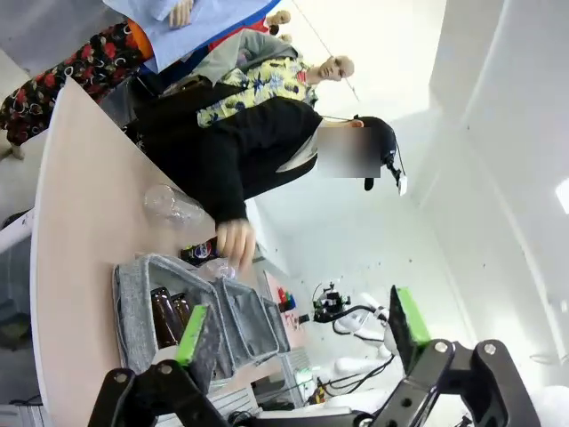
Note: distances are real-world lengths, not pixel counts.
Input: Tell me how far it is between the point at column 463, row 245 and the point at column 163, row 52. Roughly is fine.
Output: 3.2 m
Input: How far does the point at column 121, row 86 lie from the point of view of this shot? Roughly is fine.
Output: 2.2 m
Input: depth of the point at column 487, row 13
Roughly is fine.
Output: 1.3 m
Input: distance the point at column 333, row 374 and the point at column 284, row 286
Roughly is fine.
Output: 1.1 m
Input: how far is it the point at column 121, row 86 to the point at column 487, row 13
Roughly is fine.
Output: 2.7 m
